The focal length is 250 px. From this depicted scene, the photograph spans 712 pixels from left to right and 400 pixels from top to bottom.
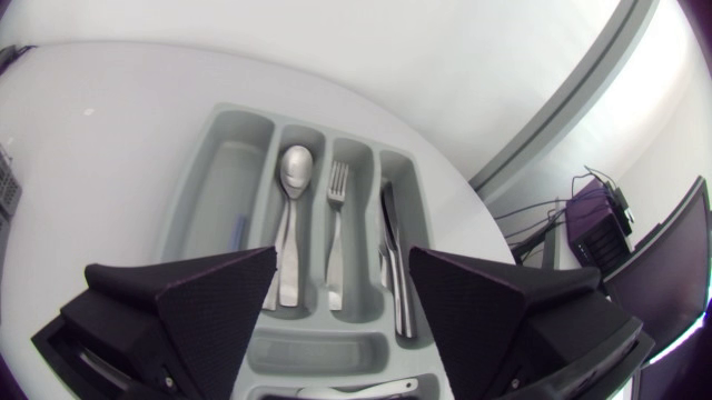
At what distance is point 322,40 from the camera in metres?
0.469

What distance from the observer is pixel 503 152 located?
1.469ft

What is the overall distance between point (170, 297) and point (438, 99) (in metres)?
0.660

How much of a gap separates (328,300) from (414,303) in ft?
0.352

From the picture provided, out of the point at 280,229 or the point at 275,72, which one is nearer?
the point at 280,229

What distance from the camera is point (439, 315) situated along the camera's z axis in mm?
76

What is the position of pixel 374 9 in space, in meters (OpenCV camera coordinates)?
(0.057, -0.357, 0.414)

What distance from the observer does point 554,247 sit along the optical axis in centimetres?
56.6

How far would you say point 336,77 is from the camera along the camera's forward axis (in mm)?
543

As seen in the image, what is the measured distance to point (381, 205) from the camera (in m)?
0.352

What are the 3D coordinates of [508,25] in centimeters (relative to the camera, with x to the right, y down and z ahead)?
(37.5, -37.4, 40.0)

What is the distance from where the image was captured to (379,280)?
9.98 inches

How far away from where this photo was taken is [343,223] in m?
0.308

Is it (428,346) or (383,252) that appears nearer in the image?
(428,346)

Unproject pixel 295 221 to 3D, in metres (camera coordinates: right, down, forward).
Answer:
(-0.057, 0.039, 0.282)

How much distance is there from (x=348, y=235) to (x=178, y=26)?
57.7 centimetres

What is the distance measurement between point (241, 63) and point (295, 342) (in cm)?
49.6

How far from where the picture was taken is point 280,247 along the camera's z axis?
257 millimetres

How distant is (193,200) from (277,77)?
0.322 meters

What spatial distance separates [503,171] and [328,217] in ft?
1.223

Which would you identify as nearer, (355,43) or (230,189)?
(230,189)

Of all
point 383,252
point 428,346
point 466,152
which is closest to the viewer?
point 428,346

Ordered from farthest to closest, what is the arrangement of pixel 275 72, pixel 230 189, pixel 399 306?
pixel 275 72
pixel 230 189
pixel 399 306
